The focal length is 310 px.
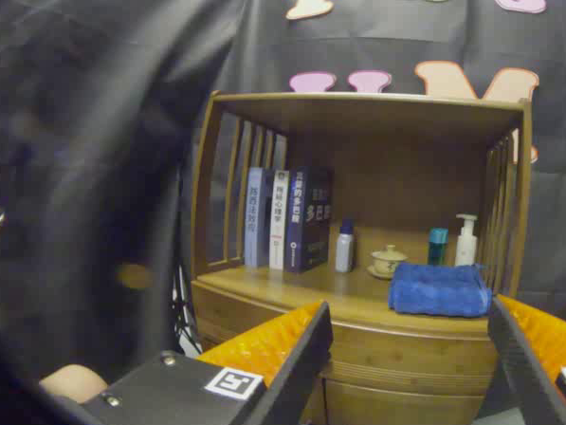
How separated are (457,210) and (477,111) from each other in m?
0.359

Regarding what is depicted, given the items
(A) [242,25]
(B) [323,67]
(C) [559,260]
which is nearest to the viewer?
(C) [559,260]

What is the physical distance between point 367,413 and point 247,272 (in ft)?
1.291

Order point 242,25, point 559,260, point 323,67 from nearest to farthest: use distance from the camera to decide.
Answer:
point 559,260, point 323,67, point 242,25

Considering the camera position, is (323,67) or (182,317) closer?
(323,67)

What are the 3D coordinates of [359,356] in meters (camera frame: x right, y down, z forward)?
(0.094, 0.254, 0.422)

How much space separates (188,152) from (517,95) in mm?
1002

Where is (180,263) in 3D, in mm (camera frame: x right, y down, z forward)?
(-354, 189, 985)

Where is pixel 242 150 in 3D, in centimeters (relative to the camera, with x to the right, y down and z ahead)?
(-10.0, -15.6, 70.1)

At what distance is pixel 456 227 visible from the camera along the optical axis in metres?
0.660

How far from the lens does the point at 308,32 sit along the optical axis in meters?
0.874

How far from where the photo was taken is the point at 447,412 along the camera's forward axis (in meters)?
0.363

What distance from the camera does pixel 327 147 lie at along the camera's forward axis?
81.2 centimetres

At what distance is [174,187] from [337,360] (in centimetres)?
73.1

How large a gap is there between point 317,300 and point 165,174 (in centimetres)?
64.9

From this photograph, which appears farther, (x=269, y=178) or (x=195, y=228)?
(x=269, y=178)

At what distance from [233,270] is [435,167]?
0.549 metres

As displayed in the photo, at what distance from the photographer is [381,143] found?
74.1 cm

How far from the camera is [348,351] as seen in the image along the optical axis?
43.0cm

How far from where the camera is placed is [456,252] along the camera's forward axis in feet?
1.971

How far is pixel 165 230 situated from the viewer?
920 mm

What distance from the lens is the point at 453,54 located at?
67.3cm

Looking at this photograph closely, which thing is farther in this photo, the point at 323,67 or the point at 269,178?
the point at 323,67
